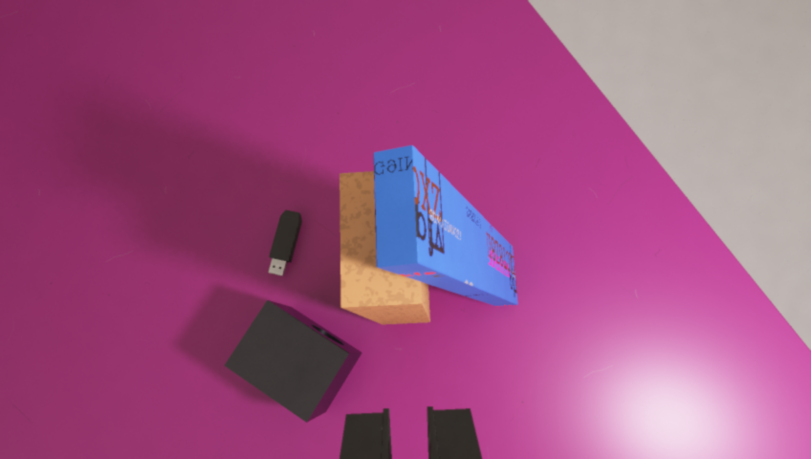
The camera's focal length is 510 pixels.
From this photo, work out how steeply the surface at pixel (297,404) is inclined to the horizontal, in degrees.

approx. 0 degrees

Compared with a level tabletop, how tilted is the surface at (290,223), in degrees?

approx. 0 degrees

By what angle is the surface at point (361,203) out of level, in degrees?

approx. 0 degrees

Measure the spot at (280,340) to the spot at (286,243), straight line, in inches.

approx. 3.6 inches

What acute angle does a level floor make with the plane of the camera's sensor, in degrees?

approx. 14 degrees

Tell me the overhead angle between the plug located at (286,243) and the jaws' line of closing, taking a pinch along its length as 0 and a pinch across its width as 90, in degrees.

approx. 75 degrees

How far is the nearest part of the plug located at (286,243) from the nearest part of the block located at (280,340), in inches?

approx. 1.0 inches

